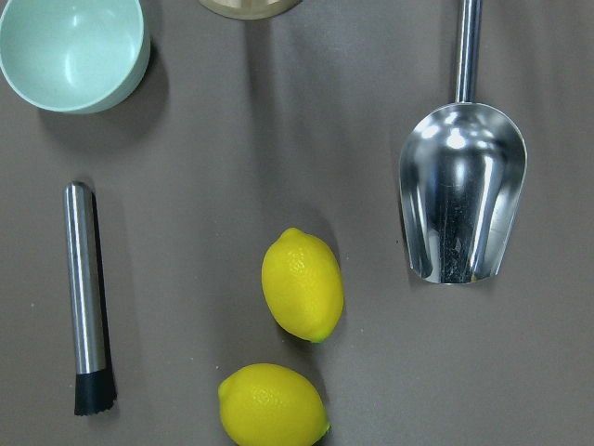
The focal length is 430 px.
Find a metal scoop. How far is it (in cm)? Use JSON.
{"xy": [462, 157], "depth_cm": 34.2}
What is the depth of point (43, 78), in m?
0.397
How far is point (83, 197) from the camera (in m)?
0.397
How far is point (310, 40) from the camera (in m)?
0.398
